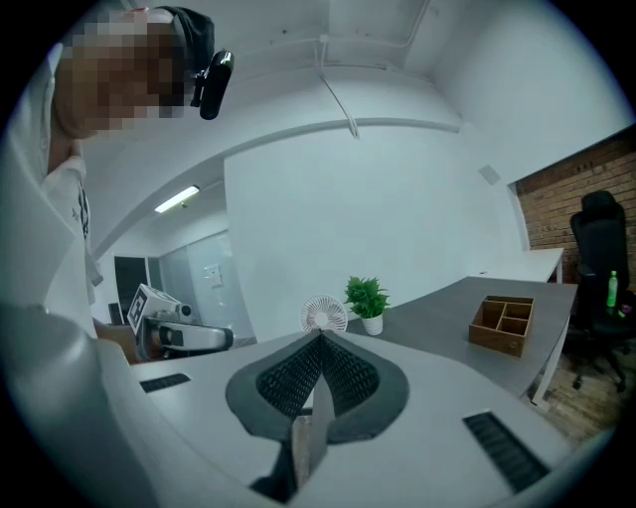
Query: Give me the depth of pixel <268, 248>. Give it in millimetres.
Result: 924 mm
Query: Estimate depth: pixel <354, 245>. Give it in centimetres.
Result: 92.5 cm
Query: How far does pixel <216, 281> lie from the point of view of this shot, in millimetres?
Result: 2871 mm
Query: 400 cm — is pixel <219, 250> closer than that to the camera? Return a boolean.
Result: True
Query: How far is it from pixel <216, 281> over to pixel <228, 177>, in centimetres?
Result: 274.8 cm
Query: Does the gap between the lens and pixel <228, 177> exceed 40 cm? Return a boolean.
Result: True
